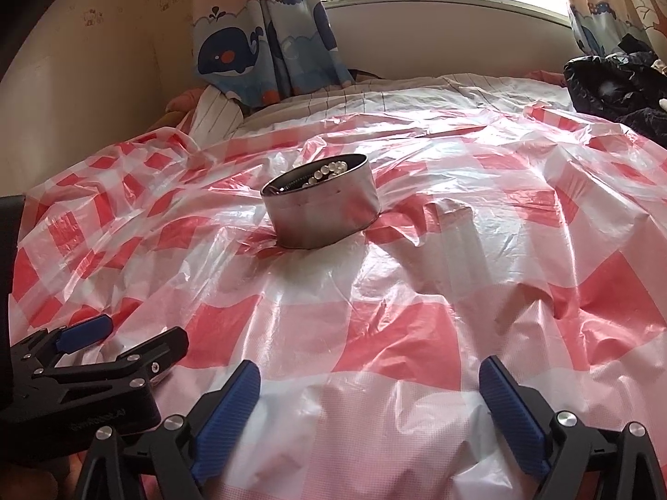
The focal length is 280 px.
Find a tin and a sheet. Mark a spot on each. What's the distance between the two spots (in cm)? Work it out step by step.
Tin: at (325, 212), depth: about 20.6 cm
Sheet: at (415, 323), depth: about 14.2 cm
Offset in the image plane: about 9.3 cm
Depth offset = 20.6 - 14.2 = 6.4 cm
Distance = sqrt(offset in the image plane^2 + depth offset^2) = sqrt(9.3^2 + 6.4^2) = 11.3 cm
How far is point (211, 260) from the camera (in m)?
0.21
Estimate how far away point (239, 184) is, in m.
0.31
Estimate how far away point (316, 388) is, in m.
0.11
